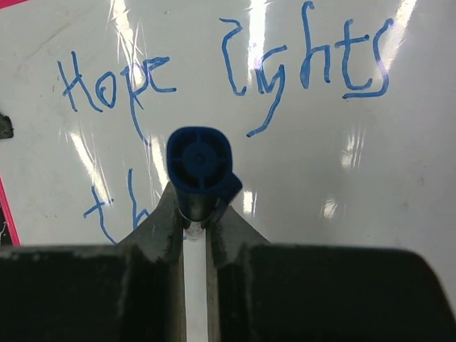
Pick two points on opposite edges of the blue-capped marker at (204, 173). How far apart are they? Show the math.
Actual span: about 1.3 cm
Opposite edges: (172, 183), (231, 166)
Span in the image = sqrt((231 - 172)^2 + (183 - 166)^2) = 61 px
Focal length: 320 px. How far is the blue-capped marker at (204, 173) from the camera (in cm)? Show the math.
Depth = focal length * actual span / span in the image = 320 * 1.3 / 61 = 6.8 cm
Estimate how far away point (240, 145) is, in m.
0.20
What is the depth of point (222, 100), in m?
0.19
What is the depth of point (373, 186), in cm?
18.3
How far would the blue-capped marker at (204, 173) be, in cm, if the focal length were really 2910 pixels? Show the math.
Depth = focal length * actual span / span in the image = 2910 * 1.3 / 61 = 62.0 cm
